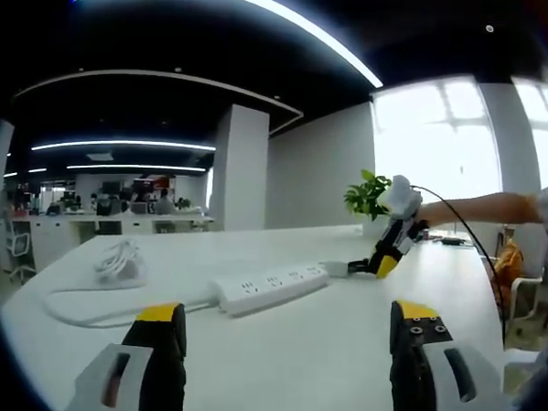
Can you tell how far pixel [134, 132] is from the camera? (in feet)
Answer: 11.8 feet
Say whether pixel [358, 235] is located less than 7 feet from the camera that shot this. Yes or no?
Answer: Yes
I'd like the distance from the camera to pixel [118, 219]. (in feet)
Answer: 5.8 feet
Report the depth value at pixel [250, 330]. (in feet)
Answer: 0.6 feet
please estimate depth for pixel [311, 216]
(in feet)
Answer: 10.7 feet
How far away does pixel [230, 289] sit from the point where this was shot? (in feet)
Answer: 0.8 feet
